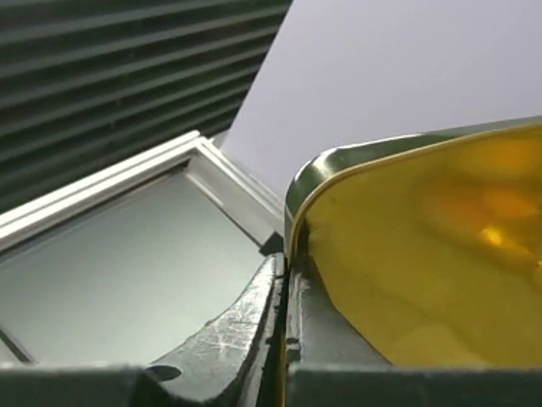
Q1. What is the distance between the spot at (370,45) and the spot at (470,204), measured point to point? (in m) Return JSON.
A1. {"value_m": 0.673}

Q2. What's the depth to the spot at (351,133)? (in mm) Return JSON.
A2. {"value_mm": 848}

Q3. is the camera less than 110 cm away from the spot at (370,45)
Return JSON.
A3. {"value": true}

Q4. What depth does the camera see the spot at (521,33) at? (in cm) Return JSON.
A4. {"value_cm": 66.5}

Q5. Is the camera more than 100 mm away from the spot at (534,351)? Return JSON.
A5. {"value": true}

